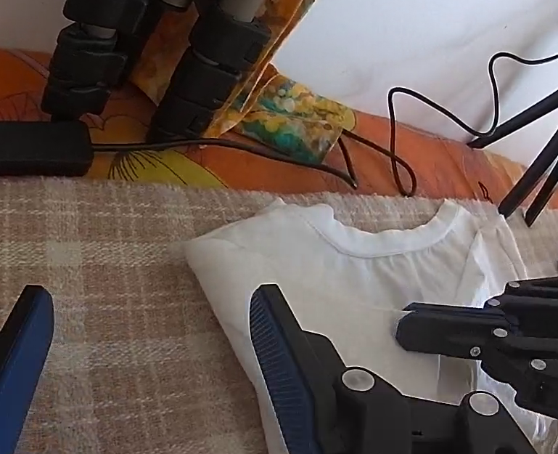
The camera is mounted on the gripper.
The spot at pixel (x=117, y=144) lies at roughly 0.176 meters from the camera.
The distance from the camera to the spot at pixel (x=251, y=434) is 0.146 meters.
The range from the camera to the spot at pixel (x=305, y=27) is 0.246 meters.
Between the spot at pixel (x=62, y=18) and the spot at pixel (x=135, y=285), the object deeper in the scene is the spot at pixel (x=62, y=18).
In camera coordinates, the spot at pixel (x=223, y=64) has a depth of 0.164 meters.
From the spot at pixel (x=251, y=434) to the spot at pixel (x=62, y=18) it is 0.202 meters.
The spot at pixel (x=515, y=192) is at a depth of 0.396 meters.
